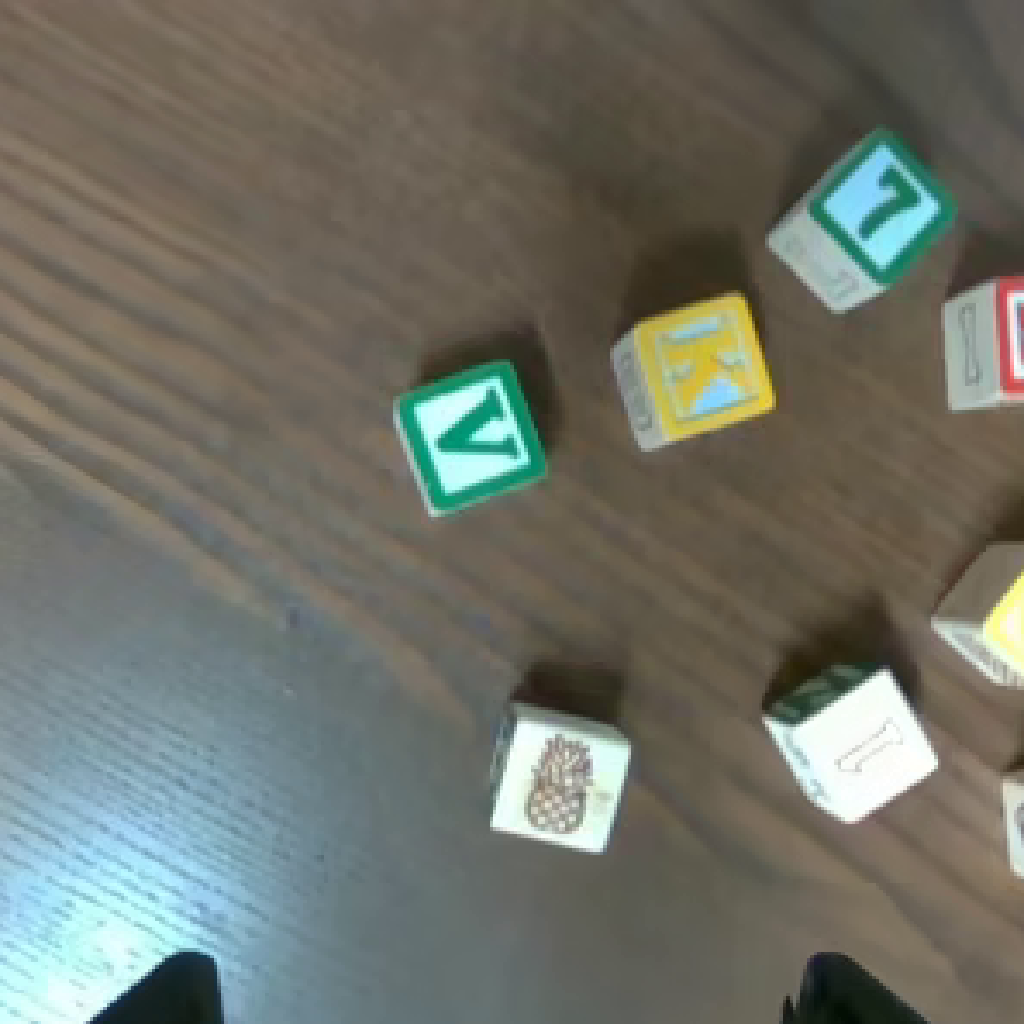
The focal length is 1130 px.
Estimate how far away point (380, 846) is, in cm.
31.1
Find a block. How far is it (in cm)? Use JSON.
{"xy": [870, 218], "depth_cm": 28.2}
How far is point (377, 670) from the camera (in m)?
0.307
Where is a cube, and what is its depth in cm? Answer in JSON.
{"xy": [846, 729], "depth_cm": 29.0}
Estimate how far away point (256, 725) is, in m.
0.305
